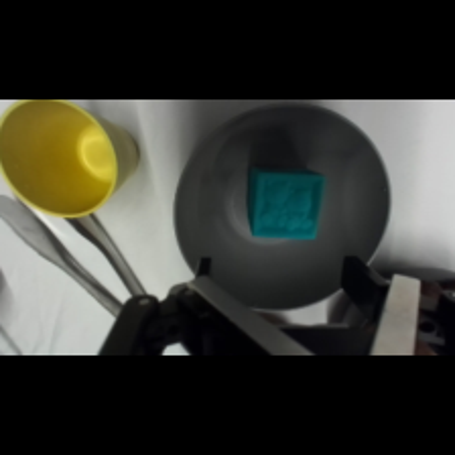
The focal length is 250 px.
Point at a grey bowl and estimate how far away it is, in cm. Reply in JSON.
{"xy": [210, 202], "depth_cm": 23.2}
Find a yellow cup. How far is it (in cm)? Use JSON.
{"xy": [59, 159], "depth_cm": 21.2}
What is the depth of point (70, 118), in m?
0.19
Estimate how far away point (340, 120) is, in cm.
17.5
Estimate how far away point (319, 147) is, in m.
0.21
